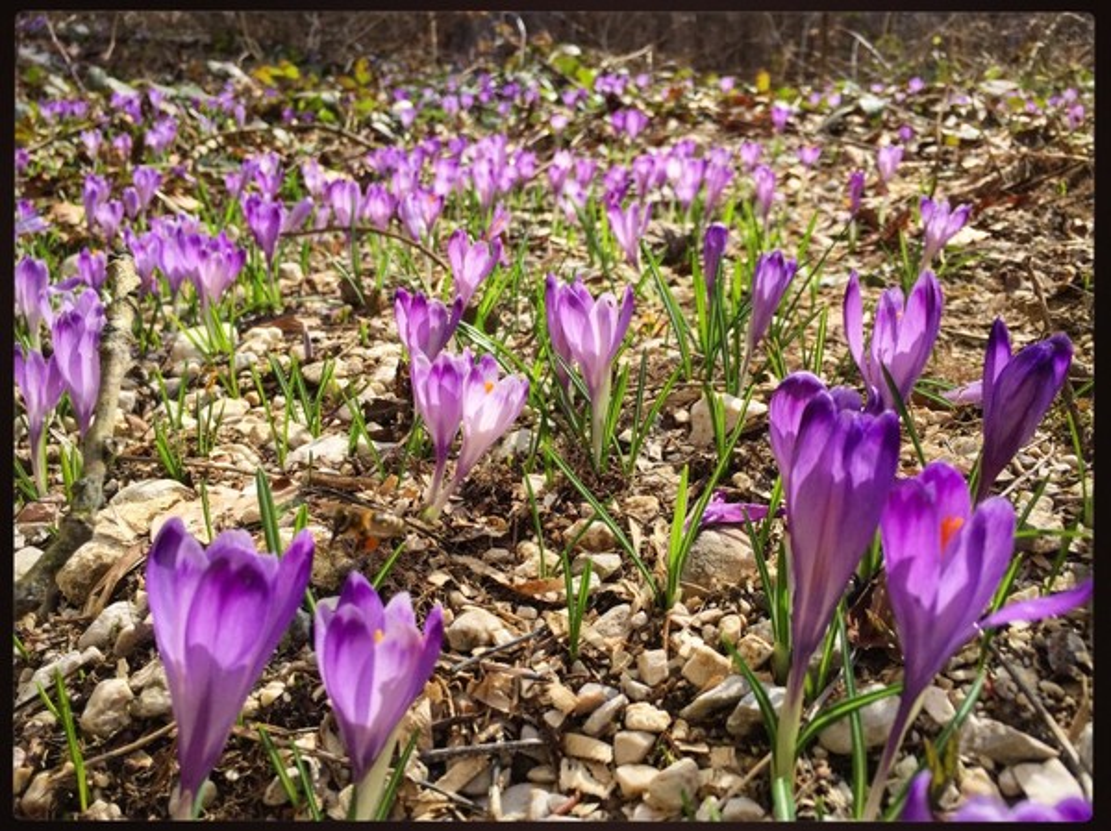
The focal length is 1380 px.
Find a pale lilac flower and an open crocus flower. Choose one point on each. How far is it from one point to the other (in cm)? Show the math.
Pale lilac flower: at (217, 632), depth ≈ 30.0 cm
Open crocus flower: at (823, 519), depth ≈ 32.9 cm
Difference in the image plane ≈ 13.9 cm
Depth difference = 32.9 - 30.0 = 2.9 cm
Total distance = √(difference in the image plane² + depth difference²) = √(13.9² + 2.9²) = 14.2 cm
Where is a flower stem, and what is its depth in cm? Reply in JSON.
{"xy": [889, 754], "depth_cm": 32.1}
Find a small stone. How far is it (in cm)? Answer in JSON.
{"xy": [1002, 743], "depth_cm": 35.0}
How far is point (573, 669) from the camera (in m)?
0.414
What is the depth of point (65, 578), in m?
0.454
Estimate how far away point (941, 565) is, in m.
0.305
